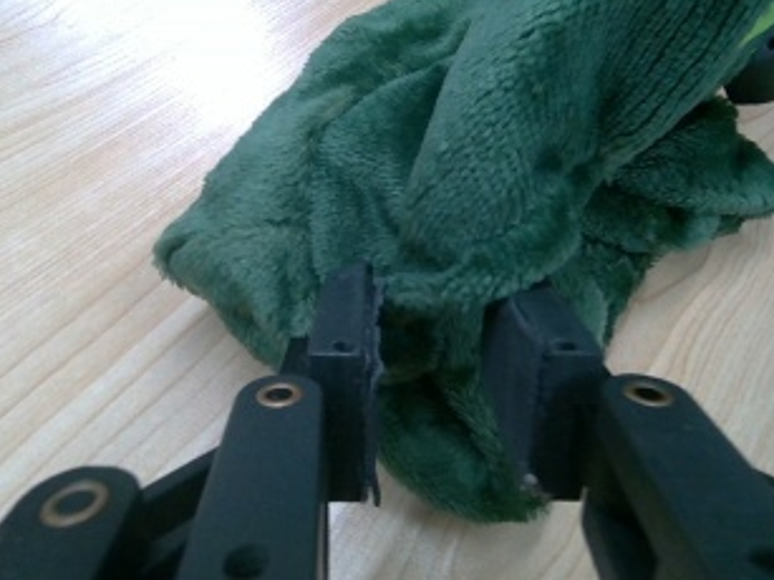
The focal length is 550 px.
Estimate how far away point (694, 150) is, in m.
0.142
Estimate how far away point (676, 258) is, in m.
0.171
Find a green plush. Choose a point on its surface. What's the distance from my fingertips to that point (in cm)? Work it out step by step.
Where the fingertips would meet: pixel (422, 308), depth ≈ 11.2 cm
Green plush: pixel (497, 147), depth ≈ 8.6 cm
Forward = object depth - fingertip depth = 8.6 - 11.2 = -2.6 cm
Right of the fingertips ≈ 0.9 cm
Down from the fingertips ≈ -2.7 cm
Total distance = sqrt(forward^2 + right^2 + down^2) = sqrt((-2.6)^2 + 0.9^2 + (-2.7)^2) = 3.9 cm
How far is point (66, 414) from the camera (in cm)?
14.5
